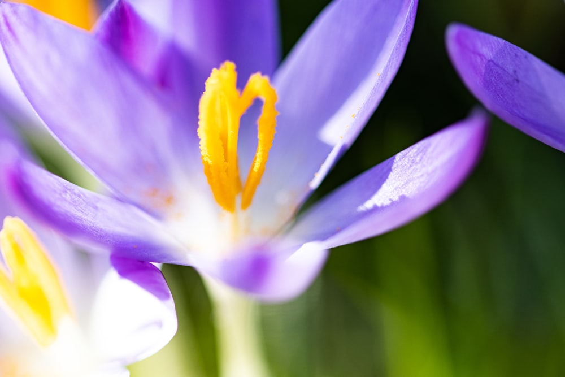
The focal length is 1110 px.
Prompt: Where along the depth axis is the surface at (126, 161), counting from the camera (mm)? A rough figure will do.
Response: approx. 118 millimeters

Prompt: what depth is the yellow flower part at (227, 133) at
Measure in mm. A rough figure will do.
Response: approx. 113 millimeters

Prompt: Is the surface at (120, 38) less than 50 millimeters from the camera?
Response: no

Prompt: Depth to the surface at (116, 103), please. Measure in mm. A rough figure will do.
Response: approx. 116 millimeters

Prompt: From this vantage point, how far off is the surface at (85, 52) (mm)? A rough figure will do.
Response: approx. 111 millimeters

